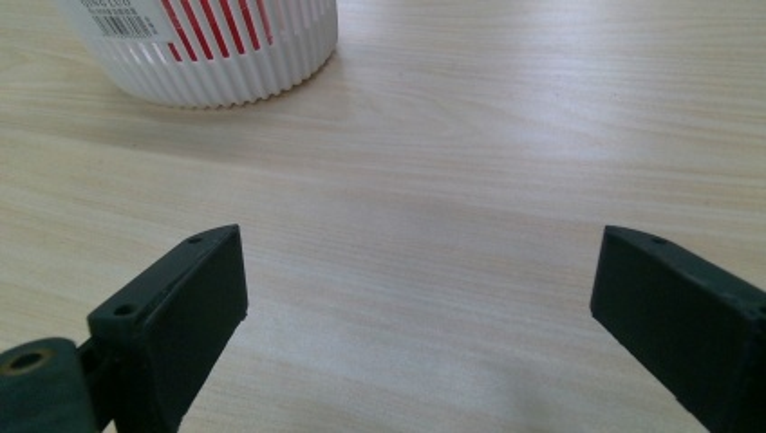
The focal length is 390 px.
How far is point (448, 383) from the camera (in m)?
0.12
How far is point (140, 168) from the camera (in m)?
0.20
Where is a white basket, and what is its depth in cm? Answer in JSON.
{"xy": [192, 53], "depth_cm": 19.2}
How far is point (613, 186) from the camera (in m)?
0.17
